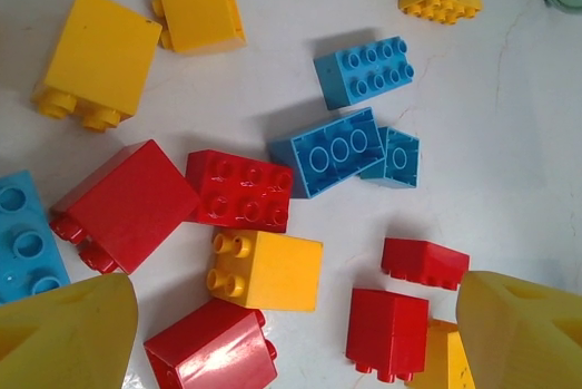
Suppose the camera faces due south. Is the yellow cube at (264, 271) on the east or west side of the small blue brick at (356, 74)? east
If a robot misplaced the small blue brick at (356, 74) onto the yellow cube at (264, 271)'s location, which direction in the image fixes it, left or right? right
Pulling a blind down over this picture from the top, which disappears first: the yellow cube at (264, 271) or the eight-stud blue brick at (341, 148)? the eight-stud blue brick
